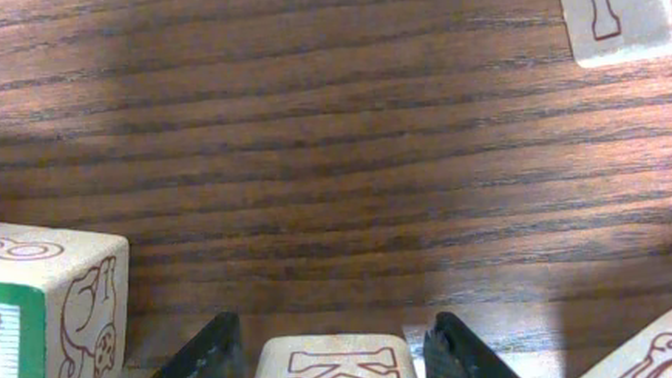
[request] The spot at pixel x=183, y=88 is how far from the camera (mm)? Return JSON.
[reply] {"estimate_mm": 98}
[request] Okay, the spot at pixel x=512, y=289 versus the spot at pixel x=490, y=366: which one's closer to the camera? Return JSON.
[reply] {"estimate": "spot at pixel x=490, y=366"}
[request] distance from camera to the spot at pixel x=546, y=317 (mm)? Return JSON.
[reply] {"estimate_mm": 106}
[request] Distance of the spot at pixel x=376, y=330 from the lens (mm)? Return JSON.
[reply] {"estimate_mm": 106}
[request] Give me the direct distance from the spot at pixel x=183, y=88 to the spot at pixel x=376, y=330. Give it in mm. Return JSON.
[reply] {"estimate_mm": 63}
